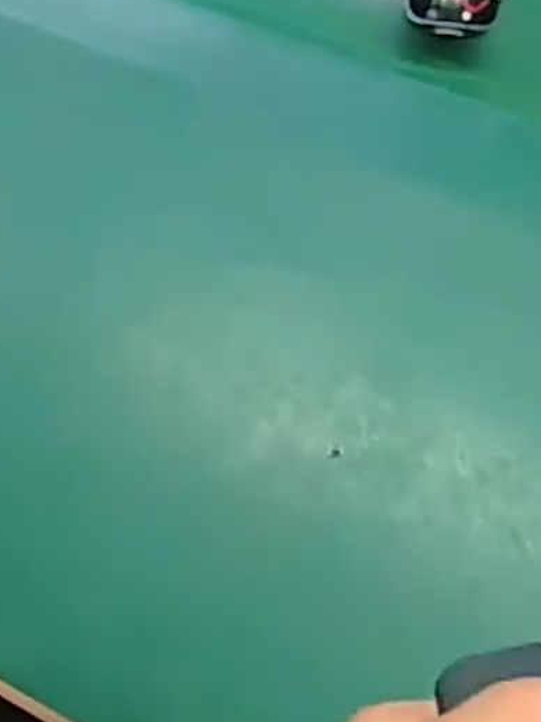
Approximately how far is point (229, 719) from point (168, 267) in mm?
174

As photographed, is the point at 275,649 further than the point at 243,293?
No

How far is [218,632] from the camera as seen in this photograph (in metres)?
0.338

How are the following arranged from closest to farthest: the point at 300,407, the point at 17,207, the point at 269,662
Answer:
1. the point at 269,662
2. the point at 300,407
3. the point at 17,207

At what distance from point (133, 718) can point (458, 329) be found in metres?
0.188

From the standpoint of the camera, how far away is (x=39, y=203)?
40.5 centimetres

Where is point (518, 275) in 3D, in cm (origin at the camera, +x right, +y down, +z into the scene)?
(10.2, -3.6, 40.9)

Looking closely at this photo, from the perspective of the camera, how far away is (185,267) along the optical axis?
40.2 centimetres

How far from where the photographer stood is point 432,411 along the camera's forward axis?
0.368 meters

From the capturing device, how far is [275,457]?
0.360 meters

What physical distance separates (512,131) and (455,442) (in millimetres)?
164

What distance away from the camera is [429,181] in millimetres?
433

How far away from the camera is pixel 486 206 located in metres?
0.427

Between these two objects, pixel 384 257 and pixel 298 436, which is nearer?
pixel 298 436

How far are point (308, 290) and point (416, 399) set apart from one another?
6.7 centimetres

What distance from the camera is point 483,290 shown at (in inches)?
16.01

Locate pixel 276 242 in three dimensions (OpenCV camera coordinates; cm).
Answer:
(0.3, -5.1, 41.7)

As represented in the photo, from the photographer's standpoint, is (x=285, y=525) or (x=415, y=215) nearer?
(x=285, y=525)

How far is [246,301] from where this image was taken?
39.7 cm

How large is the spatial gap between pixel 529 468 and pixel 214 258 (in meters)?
0.149

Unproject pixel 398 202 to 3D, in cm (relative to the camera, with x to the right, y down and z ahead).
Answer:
(5.6, -7.0, 43.0)

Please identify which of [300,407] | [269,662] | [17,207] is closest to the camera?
[269,662]

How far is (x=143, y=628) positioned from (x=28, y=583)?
1.67 inches
